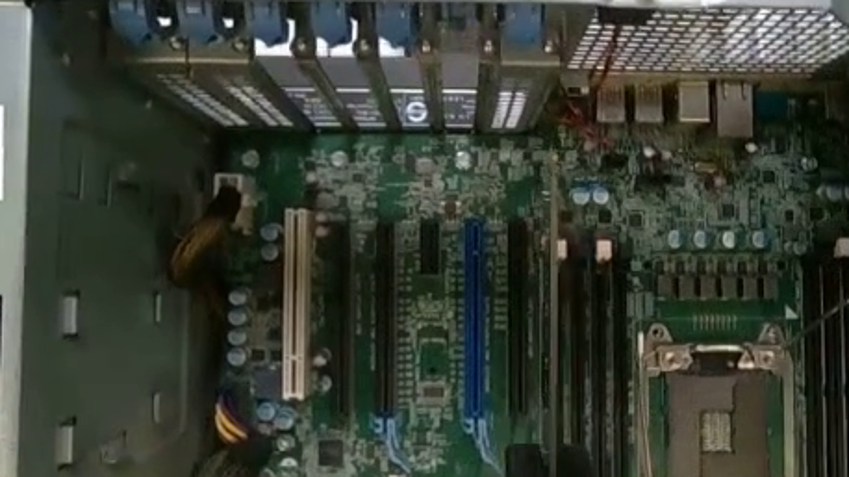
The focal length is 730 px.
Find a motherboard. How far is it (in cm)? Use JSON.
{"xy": [590, 283], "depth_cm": 34.7}
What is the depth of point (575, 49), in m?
0.296
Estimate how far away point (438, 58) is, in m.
0.245
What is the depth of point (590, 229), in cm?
35.2
